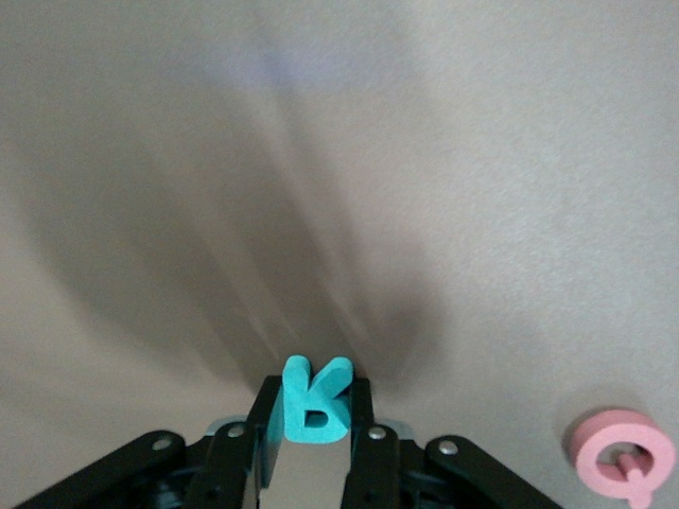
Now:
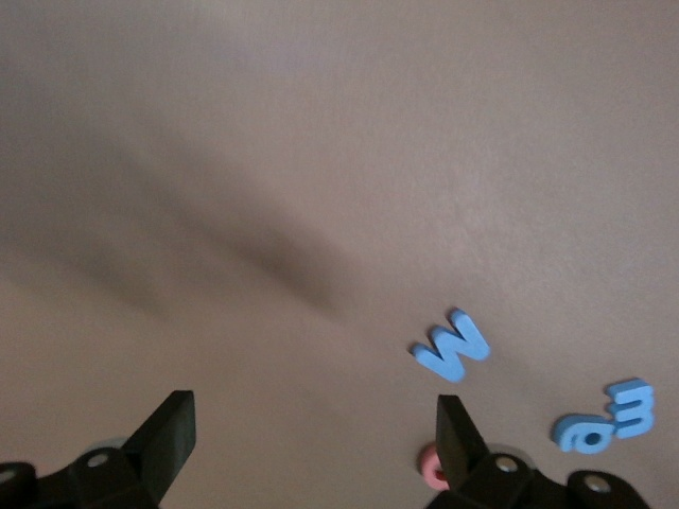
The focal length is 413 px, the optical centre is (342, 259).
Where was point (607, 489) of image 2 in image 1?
on the gripper
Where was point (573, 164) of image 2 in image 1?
out of view
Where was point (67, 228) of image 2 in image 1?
out of view
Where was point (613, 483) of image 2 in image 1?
on the gripper
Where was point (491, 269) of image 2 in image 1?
out of view
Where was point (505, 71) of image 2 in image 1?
out of view
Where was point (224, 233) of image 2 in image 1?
out of view
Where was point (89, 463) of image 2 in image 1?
on the gripper
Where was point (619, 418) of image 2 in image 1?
out of view
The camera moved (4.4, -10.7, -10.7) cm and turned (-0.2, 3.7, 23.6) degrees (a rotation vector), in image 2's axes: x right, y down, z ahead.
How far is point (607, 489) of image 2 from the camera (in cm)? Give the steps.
Same point in image 1: it moves with the camera, so can't triangulate
Depth ≈ 9.3 cm
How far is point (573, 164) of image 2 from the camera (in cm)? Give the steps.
Same point in image 1: out of view, so can't triangulate
Depth ≈ 21.3 cm
